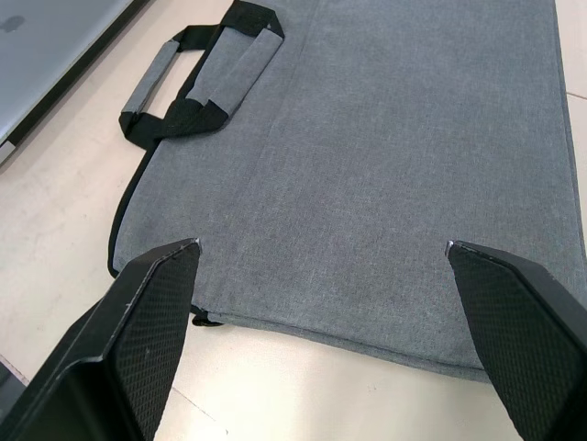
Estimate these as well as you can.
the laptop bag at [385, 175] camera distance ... 0.23m
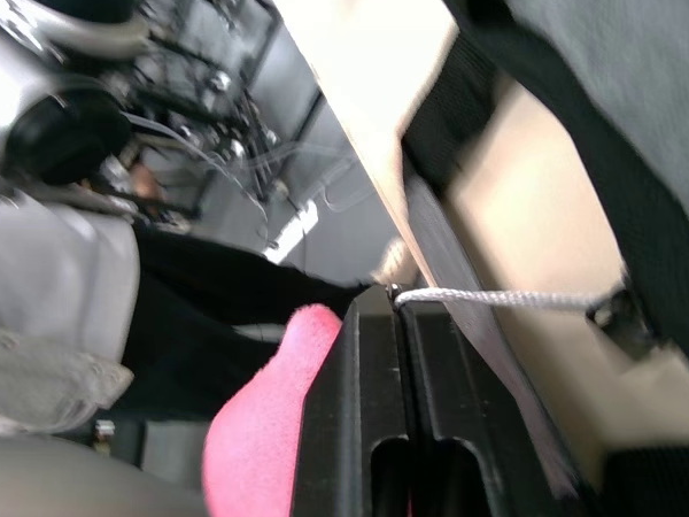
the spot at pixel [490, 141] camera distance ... 0.13m
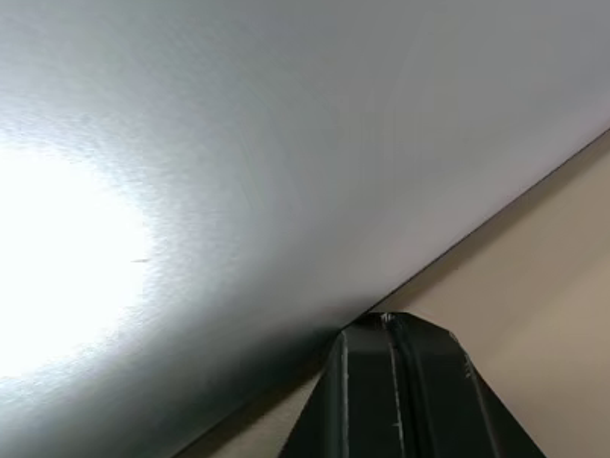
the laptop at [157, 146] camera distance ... 0.08m
